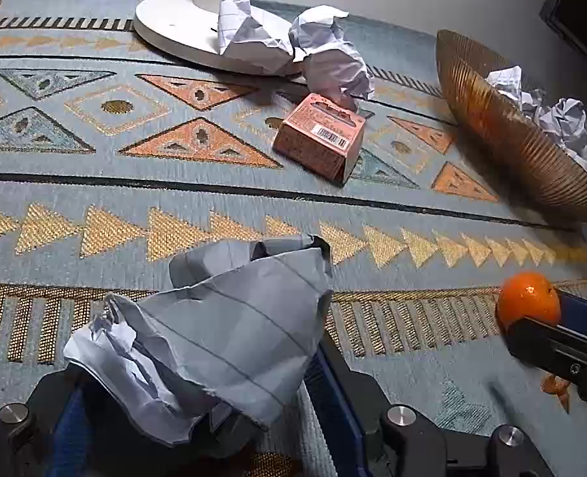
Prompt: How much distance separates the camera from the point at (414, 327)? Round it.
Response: Close to 0.18 metres.

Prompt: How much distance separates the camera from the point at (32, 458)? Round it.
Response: Close to 0.06 metres.

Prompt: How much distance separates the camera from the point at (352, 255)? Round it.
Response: Close to 0.19 metres.

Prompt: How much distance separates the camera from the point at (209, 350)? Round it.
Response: Close to 0.09 metres.

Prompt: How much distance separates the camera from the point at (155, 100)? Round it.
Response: Close to 0.22 metres.

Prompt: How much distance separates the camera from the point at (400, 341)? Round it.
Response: Close to 0.17 metres.

